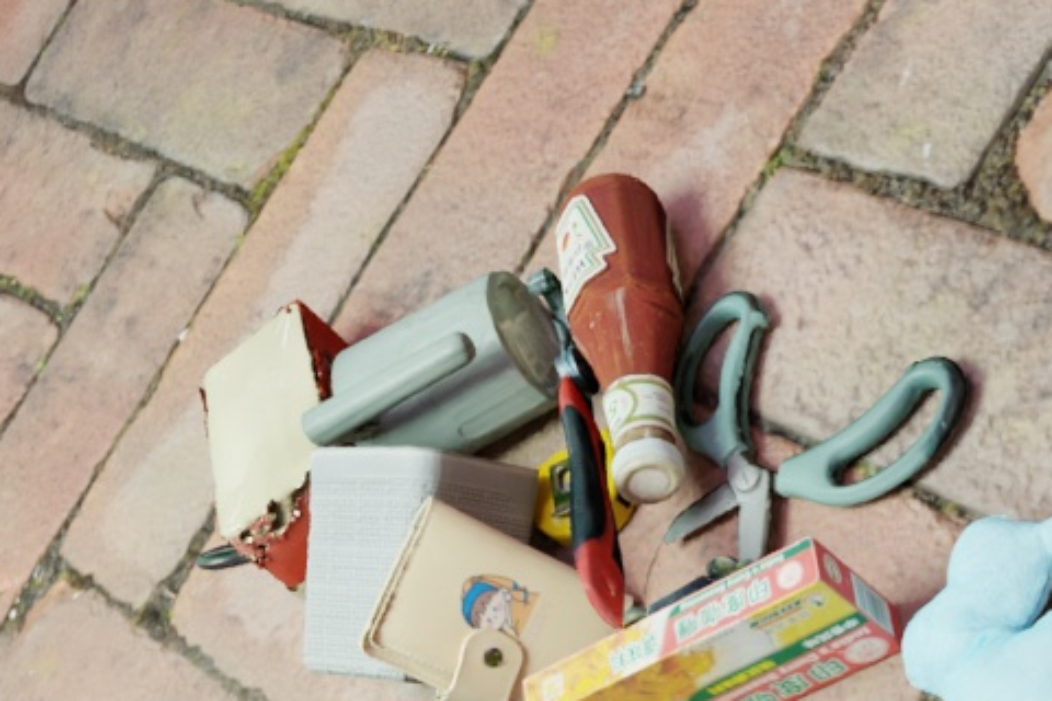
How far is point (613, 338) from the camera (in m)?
0.987
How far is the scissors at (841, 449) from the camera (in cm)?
97.5
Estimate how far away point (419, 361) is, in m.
1.020
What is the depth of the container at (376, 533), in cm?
101.6
